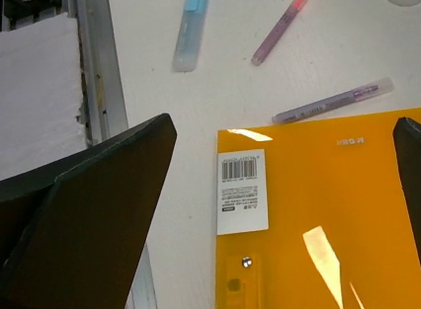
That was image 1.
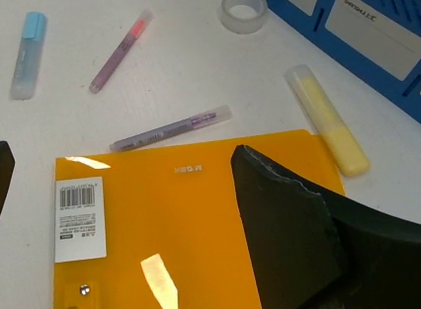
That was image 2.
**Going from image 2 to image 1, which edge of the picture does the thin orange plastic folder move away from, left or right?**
Left

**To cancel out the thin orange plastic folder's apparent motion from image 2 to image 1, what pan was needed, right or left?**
Right

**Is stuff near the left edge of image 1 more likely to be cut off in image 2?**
Yes

